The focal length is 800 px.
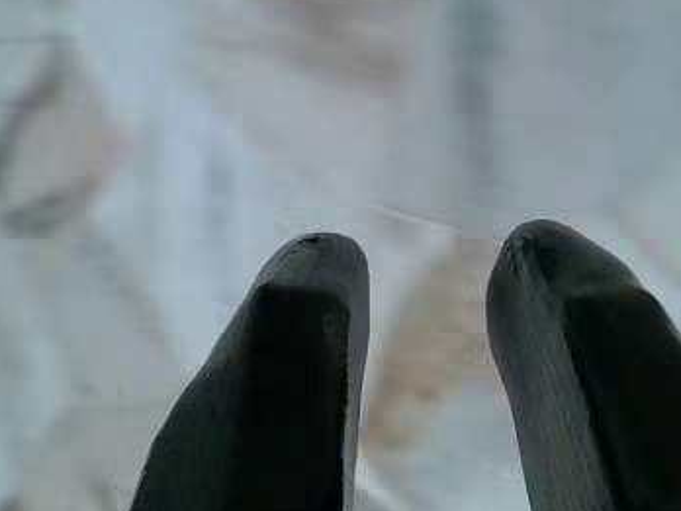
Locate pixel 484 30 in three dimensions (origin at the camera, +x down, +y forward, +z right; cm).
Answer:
(-25.0, 86.4, 15.9)

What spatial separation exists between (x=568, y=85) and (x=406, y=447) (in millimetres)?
450

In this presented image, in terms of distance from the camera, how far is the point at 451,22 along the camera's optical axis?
884mm

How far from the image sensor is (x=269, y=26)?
1.06m

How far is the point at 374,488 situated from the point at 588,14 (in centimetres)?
59.7

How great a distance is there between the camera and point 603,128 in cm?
81.7

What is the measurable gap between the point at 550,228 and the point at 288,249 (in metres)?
0.03

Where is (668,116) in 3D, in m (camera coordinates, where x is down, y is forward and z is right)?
(-0.144, 0.804, 0.341)

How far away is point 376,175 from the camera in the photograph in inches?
37.37

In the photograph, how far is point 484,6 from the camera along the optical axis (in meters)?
0.86

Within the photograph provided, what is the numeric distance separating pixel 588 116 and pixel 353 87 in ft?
0.97

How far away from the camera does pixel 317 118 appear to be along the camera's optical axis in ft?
3.32

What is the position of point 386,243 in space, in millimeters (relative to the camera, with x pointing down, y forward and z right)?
(-14, 941, 54)

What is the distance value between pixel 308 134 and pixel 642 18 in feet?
1.41

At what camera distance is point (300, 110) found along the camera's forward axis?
102.7 cm

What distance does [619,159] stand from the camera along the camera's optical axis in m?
0.81

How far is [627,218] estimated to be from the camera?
0.81m
